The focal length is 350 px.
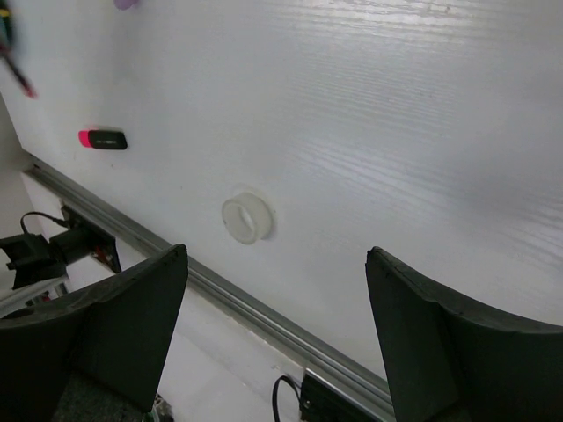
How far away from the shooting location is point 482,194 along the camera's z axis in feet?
0.70

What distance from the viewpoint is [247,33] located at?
0.27 m

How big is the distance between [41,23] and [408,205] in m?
0.54

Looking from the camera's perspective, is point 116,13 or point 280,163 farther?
point 116,13

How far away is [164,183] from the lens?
0.44 metres

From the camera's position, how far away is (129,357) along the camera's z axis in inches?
3.77

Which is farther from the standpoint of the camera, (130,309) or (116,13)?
(116,13)

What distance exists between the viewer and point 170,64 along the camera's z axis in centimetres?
34.1

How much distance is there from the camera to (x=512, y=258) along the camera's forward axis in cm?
21.9

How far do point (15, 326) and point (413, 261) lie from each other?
0.25 metres

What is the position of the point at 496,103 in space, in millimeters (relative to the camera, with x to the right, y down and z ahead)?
(116, -59, 190)

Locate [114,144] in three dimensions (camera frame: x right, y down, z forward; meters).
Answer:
(-0.232, -0.085, 0.456)

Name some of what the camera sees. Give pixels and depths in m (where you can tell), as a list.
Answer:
- metal rail [264, 309]: 0.421 m
- ring [246, 218]

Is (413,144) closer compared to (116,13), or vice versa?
(413,144)

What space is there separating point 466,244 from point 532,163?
0.221ft

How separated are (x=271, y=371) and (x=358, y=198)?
30.7 centimetres

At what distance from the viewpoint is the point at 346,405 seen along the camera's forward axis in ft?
1.26

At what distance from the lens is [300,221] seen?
1.054 ft
